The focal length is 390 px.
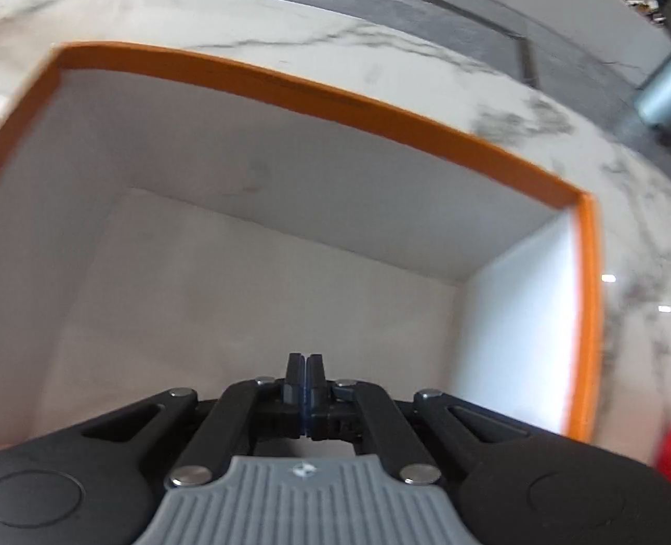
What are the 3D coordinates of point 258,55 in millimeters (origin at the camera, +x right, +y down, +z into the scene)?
(-58, -171, 268)

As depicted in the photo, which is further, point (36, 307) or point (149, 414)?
point (36, 307)

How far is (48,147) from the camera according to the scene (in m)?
0.125

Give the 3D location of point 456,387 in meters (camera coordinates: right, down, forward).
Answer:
(0.062, 0.058, 0.185)

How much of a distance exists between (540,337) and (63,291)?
0.225 m

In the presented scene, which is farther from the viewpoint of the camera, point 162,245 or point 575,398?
point 162,245

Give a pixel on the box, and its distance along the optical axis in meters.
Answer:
(314, 92), 0.117 meters

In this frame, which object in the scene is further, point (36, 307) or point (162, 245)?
point (162, 245)

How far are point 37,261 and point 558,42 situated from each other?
5.189 feet

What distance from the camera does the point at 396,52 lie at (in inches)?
11.43

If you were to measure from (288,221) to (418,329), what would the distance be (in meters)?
0.090

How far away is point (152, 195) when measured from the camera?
0.205 m

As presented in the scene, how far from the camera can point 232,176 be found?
6.83 inches

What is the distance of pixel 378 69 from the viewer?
279 millimetres

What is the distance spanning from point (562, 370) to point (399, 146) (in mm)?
95

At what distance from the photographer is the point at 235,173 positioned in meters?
0.171

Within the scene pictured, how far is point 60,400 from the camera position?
164 millimetres

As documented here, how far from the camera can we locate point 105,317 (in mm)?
182
